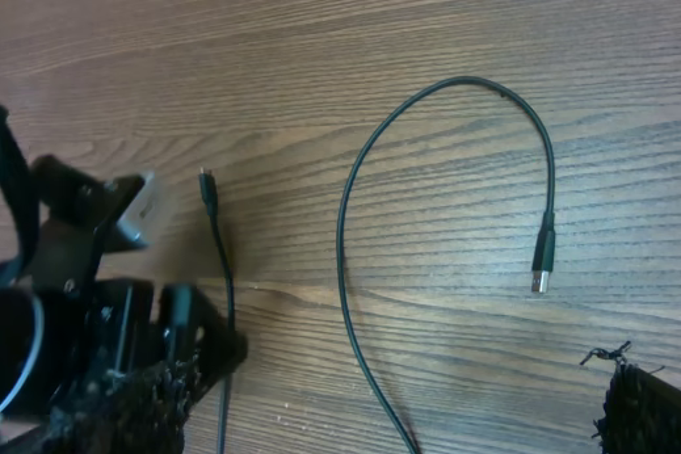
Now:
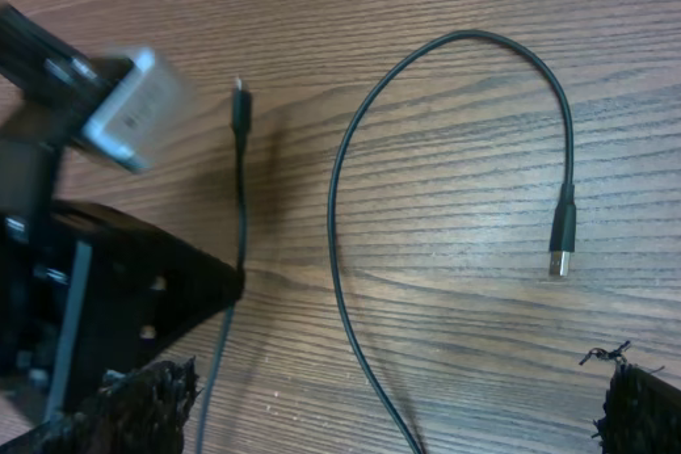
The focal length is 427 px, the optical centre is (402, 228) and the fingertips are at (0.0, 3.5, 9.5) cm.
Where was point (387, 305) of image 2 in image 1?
[389, 321]
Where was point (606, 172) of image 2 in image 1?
[581, 202]
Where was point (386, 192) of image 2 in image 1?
[388, 219]
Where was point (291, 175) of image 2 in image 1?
[303, 204]
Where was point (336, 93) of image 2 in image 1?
[344, 133]
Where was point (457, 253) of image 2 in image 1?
[452, 274]
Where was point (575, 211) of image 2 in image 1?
[554, 236]
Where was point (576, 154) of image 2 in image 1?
[556, 186]
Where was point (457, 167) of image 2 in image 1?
[451, 197]
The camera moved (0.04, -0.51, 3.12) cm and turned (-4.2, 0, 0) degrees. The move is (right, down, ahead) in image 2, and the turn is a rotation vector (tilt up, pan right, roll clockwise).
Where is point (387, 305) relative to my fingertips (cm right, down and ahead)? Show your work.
Same point in image 1: (389, 321)
Lens distortion: small
Corrected for the turn = (389, 321) rotated by (4.2, 0, 0) degrees = (389, 289)
Disparity in y = 289 − 305 = -16 px
Pixels from centre = 289 − 228 = 61 px
Depth = (focal length × move down − pixels from centre × move ahead) / disparity = (427 × (-0.51) − 61 × 3.12) / (-16) = (-217.77 − 190.32) / (-16) = -408.09 / (-16) = 25.5 cm
Right of the camera = (x − centre x) × depth / focal length = (387 − 402) × 25.5 / 427 = -0.9 cm
Down from the camera = (y − centre y) × depth / focal length = (305 − 228) × 25.5 / 427 = 4.6 cm
Offset = (right, down, depth) − fingertips = (-0.9, 4.6, 25.5) − (0.0, 3.5, 9.5) = (-0.9, 1.1, 16.0) cm
Between the fingers? no
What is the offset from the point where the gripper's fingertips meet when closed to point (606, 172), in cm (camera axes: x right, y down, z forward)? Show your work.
Same point in image 1: (581, 202)
Lens distortion: small
Corrected for the turn = (581, 202) rotated by (4.2, 0, 0) degrees = (582, 170)
Disparity in x = 582 − 606 = -24 px
Pixels from centre = 582 − 402 = 180 px
Depth = (focal length × move right − pixels from centre × move ahead) / disparity = (427 × 0.04 − 180 × 3.12) / (-24) = (17.08 − 561.6) / (-24) = -544.52 / (-24) = 22.7 cm
Right of the camera = (x − centre x) × depth / focal length = (606 − 402) × 22.7 / 427 = 10.8 cm
Down from the camera = (y − centre y) × depth / focal length = (172 − 228) × 22.7 / 427 = -3.0 cm
Offset = (right, down, depth) − fingertips = (10.8, -3.0, 22.7) − (0.0, 3.5, 9.5) = (10.8, -6.5, 13.2) cm
Between the fingers? no
